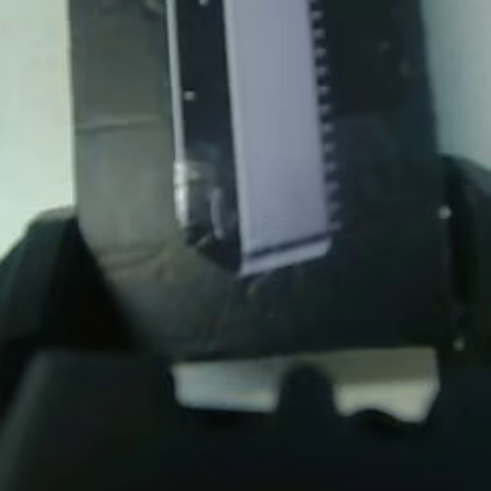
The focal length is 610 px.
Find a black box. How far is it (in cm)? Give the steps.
Pixel: (263, 178)
Edges: (74, 61), (424, 40)
Apparent size = √((424 − 74)² + (61 − 40)²) = 351 px
Real size ≈ 5.8 cm
Distance from the camera = focal length × real size ÷ apparent size = 610 × 5.8 ÷ 351 = 10.1 cm
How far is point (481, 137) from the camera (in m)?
0.12
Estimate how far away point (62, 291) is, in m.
0.09
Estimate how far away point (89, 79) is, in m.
0.10
